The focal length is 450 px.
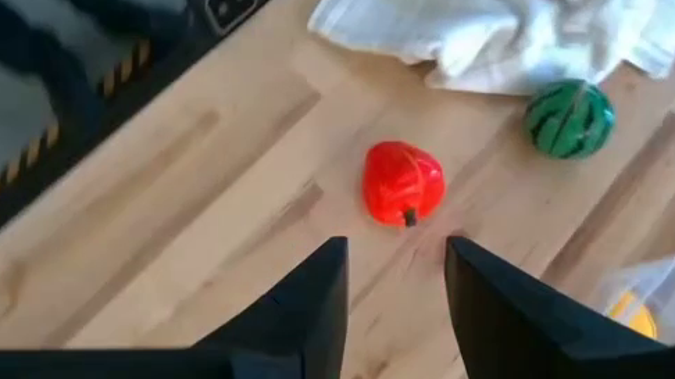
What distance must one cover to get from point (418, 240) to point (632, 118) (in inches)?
8.91

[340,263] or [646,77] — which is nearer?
[340,263]

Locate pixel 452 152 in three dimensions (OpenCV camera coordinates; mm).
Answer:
(95, -31, 368)

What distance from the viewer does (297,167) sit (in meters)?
0.359

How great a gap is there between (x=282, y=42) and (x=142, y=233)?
0.192 meters

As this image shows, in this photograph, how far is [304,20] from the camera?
0.390 m

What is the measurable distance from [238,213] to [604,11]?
1.144 ft

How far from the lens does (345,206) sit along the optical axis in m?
0.353

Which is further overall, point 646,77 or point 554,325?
point 646,77

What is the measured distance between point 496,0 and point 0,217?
0.428 m

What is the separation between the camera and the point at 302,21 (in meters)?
0.389

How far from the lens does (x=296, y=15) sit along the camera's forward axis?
0.390 metres

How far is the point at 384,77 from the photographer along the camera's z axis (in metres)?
0.380

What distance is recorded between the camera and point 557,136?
337 mm

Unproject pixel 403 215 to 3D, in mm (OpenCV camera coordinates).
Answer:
(49, 19, 328)

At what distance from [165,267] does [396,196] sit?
0.178 metres

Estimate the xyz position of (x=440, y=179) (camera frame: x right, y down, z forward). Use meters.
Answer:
(0.076, -0.007, 0.327)

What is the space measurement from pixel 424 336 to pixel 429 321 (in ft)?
0.039

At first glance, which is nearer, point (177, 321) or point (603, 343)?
point (603, 343)

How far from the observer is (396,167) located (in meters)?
0.323

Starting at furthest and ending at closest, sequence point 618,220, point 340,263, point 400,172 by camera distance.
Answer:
point 618,220 → point 400,172 → point 340,263

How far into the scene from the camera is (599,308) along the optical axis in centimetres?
34.5

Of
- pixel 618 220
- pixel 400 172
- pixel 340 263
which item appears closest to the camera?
pixel 340 263
